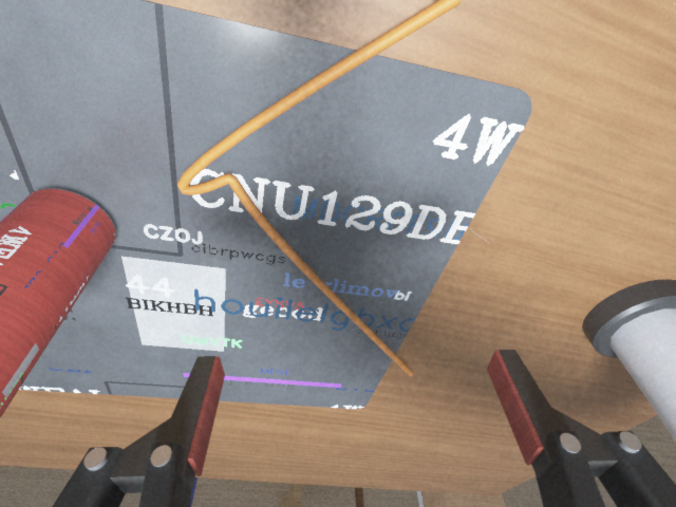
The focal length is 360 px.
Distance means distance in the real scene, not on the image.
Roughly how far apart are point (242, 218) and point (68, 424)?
1.289ft

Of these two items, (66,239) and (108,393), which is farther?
(108,393)

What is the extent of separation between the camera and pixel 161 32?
0.171 metres

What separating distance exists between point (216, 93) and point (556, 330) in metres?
0.353

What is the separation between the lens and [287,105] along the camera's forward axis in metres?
0.190

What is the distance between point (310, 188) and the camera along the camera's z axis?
0.231 m

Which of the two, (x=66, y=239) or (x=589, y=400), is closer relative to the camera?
(x=66, y=239)

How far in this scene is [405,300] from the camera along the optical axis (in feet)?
1.011

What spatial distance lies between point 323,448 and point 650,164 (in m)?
0.492

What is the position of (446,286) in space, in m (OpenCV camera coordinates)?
(0.090, 0.028, 0.301)

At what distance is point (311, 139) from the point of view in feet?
0.689

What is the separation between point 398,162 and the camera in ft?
0.728

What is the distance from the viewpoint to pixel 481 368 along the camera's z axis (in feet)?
1.277

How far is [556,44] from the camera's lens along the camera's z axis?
18.3 cm

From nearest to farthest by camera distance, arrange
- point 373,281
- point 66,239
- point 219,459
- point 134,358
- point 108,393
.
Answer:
point 66,239 → point 373,281 → point 134,358 → point 108,393 → point 219,459

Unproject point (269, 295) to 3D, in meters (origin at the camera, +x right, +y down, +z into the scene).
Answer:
(-0.056, 0.034, 0.297)

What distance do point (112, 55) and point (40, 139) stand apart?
0.070 m
